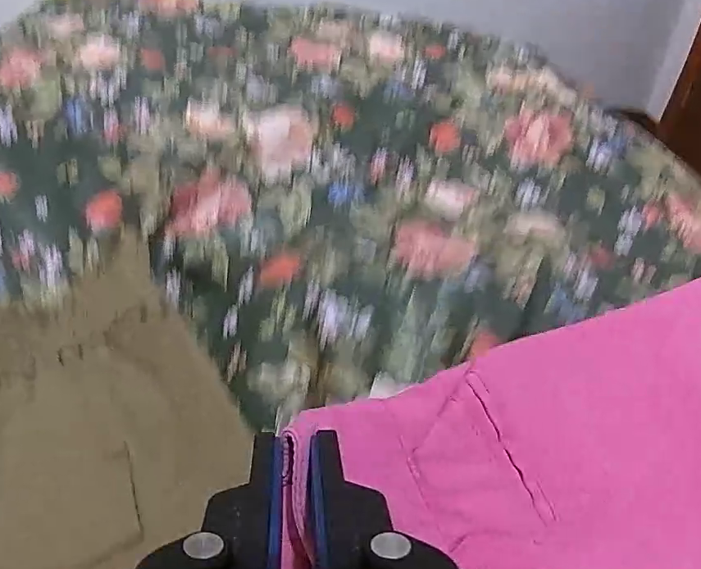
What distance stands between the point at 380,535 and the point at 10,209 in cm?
33.5

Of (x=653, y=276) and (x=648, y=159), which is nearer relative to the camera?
(x=653, y=276)

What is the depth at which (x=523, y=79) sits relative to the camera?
401 mm

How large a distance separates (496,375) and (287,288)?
0.380 ft

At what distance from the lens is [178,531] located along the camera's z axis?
17.1 centimetres

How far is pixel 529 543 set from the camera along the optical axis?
0.12m

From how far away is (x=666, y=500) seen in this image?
0.464 feet

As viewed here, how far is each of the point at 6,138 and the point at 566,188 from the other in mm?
412

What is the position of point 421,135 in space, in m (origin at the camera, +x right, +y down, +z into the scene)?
(0.056, -0.114, 0.373)

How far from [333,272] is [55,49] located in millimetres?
319

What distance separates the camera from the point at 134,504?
7.08 inches

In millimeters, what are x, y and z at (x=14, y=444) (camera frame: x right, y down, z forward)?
(-166, 78, 200)

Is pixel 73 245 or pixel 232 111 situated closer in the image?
pixel 73 245

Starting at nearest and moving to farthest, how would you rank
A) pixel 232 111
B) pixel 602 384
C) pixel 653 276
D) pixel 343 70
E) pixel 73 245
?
pixel 602 384 → pixel 653 276 → pixel 73 245 → pixel 232 111 → pixel 343 70

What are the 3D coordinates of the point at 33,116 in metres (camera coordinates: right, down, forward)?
(-0.232, -0.131, 0.308)

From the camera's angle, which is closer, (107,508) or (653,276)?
(107,508)

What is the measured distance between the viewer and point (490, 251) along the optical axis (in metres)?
0.25

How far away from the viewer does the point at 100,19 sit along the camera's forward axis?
37.1 centimetres

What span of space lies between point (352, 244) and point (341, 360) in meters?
0.11

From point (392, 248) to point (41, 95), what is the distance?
287 mm

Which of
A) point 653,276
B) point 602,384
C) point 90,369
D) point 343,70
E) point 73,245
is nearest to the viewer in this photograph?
point 602,384

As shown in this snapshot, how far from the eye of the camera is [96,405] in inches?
8.22

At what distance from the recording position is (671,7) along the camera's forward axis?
5.037 ft
